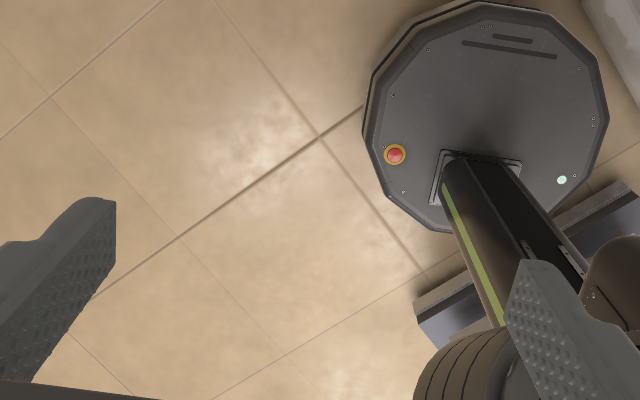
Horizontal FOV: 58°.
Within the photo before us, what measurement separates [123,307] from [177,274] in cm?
21.1

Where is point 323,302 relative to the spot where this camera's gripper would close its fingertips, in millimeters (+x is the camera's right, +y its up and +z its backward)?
(11, -287, -1564)

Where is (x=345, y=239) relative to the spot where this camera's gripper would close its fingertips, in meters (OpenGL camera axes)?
(0.073, -0.095, -1.483)

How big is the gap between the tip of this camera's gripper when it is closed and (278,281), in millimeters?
1563

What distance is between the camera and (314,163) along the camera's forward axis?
1.56 m

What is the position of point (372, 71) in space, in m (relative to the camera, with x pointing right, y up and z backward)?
(0.121, 0.296, -1.344)

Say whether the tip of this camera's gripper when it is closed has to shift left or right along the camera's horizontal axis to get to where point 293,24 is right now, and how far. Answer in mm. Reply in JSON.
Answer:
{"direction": "left", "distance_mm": 64}

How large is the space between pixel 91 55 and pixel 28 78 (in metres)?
0.18

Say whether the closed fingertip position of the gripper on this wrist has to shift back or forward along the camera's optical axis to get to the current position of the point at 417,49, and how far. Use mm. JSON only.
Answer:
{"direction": "forward", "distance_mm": 1024}

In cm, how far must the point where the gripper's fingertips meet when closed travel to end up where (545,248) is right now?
79.2

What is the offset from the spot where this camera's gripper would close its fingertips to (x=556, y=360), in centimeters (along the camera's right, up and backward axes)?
(5.5, -1.9, 3.1)

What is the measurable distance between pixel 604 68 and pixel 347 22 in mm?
646

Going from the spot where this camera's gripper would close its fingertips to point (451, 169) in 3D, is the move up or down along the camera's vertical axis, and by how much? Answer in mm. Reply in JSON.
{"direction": "up", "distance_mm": 81}

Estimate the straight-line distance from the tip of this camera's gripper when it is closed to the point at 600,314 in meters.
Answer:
0.32

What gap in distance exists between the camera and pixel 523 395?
9.61 inches

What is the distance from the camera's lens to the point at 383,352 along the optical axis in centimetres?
178.8

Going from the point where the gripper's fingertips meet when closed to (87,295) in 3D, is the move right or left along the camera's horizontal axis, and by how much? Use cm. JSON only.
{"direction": "left", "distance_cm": 5.6}

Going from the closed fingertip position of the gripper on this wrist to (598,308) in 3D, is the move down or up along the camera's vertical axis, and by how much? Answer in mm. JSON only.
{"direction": "down", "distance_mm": 60}

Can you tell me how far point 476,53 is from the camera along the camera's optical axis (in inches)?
46.68

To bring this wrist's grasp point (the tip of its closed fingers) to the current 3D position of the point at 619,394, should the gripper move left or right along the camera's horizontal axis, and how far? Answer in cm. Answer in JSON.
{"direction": "right", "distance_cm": 5.8}
